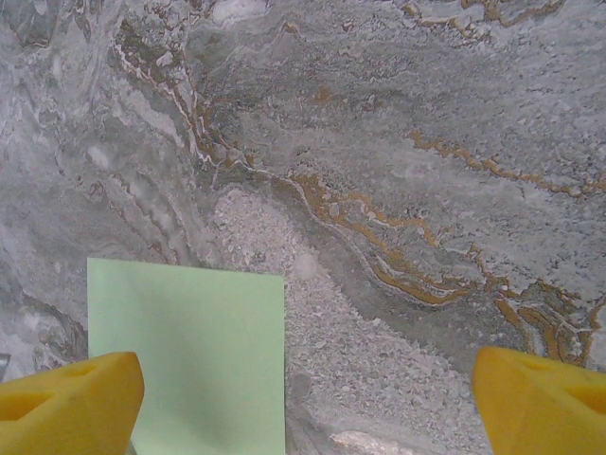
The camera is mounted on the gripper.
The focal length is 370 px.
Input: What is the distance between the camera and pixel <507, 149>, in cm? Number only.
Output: 11.8
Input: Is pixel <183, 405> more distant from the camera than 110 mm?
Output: yes
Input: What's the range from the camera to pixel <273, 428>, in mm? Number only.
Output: 177
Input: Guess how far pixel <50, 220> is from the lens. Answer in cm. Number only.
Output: 32.5
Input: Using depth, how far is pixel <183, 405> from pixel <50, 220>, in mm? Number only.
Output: 218
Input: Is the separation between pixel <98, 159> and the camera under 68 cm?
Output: yes
